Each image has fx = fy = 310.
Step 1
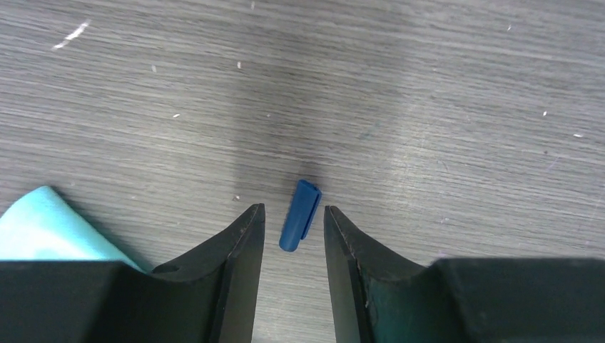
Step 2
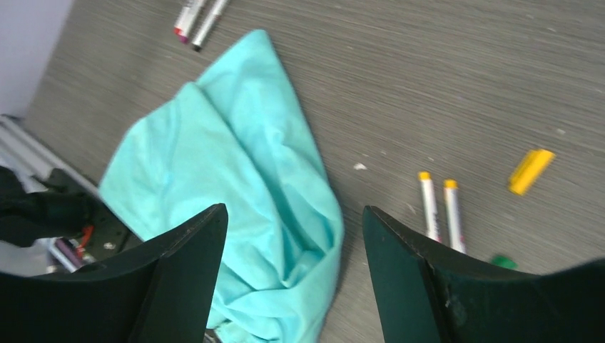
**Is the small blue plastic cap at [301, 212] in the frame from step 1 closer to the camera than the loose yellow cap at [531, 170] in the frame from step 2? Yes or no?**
Yes

